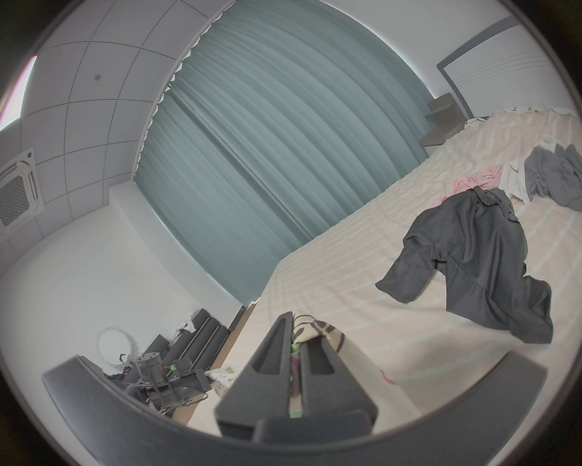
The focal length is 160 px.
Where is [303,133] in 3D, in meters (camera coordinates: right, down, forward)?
(0.109, -0.812, 1.154)

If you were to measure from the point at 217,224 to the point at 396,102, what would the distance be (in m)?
2.191

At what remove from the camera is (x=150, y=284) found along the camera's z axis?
5.547 feet

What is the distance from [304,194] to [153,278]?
2363 mm

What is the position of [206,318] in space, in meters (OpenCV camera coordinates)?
(-1.168, 1.197, 1.848)

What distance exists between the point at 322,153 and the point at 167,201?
2.153 meters

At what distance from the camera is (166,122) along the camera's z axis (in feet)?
4.450

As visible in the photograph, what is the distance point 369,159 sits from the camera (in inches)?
43.99

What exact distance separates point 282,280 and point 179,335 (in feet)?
5.560

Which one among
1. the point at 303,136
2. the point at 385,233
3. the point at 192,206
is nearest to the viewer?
the point at 385,233

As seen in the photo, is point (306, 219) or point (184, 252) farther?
point (184, 252)

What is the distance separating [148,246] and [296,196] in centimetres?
217.1

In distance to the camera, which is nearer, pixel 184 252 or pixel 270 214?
pixel 270 214

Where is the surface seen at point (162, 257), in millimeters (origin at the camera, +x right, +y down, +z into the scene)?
(-1830, 360, 1824)

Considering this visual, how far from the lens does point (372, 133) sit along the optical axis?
1.025 meters

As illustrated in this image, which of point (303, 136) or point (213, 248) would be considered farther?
point (213, 248)

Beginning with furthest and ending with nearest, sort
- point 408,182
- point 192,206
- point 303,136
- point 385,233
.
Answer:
point 192,206, point 303,136, point 408,182, point 385,233

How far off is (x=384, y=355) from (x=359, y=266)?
0.364m

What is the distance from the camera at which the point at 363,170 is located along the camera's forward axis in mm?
1166

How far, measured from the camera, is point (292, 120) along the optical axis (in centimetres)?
112.7

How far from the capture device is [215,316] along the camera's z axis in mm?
1950

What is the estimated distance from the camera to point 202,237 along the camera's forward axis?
1.933 meters

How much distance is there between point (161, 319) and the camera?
1.571 meters
